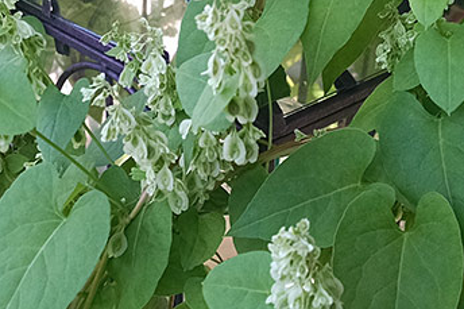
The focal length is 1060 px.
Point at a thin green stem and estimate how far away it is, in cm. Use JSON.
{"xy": [66, 155], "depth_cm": 42.9}
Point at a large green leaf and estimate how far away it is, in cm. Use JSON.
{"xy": [31, 265], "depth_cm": 40.2}
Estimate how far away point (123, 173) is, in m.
0.459
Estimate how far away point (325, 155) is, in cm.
41.3
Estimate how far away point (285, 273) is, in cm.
35.3
